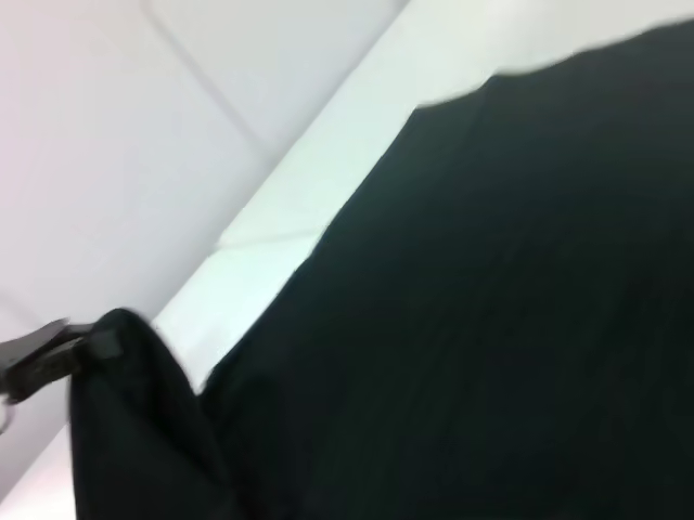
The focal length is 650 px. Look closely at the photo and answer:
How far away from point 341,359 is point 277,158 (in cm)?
57.8

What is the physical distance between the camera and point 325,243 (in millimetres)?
671

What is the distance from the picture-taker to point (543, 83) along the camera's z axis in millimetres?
609

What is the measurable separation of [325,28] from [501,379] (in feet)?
2.691

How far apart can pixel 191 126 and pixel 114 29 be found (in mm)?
153

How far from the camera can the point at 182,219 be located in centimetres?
92.6

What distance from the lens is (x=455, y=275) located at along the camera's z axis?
1.570 ft

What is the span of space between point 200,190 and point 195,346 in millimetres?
309

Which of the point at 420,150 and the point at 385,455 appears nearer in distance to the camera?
the point at 385,455

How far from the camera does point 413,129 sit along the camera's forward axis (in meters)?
0.734

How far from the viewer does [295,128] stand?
3.382ft

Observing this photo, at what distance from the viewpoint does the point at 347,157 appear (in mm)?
813

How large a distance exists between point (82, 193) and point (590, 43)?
2.032 feet

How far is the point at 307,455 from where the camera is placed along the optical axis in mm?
439

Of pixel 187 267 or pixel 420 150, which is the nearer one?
pixel 420 150

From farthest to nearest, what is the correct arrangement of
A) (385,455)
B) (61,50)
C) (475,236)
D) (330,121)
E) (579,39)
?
(330,121)
(61,50)
(579,39)
(475,236)
(385,455)

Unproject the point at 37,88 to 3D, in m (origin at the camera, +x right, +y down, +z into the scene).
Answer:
(-0.384, -0.212, 0.807)

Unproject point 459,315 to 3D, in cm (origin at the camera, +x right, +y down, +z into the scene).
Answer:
(7.2, 3.6, 44.4)

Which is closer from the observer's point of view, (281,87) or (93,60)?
(93,60)

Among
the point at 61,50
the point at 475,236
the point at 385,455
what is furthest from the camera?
the point at 61,50

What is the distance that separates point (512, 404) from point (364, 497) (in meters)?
0.101

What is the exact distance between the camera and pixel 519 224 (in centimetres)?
47.7

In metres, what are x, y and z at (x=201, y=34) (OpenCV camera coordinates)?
(-0.213, -0.321, 0.929)
